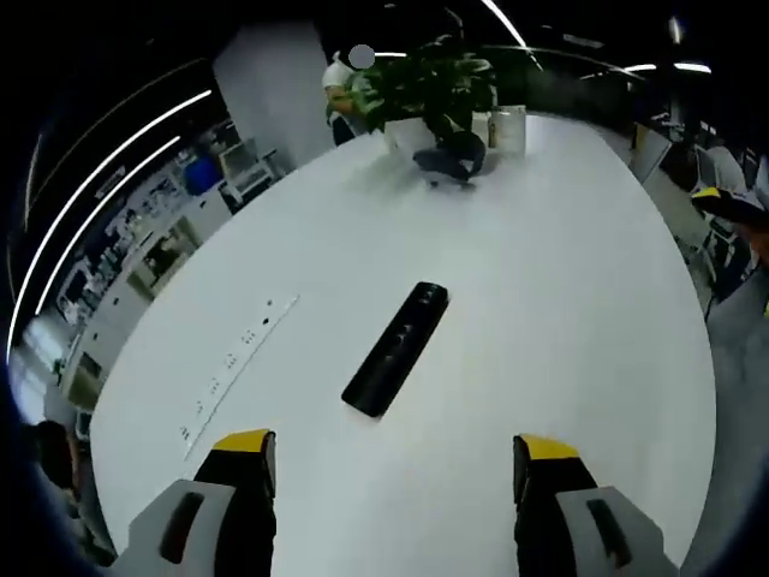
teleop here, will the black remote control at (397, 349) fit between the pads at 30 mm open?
no
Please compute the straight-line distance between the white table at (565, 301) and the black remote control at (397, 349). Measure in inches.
7.6 in
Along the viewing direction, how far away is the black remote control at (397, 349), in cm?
23.7 cm
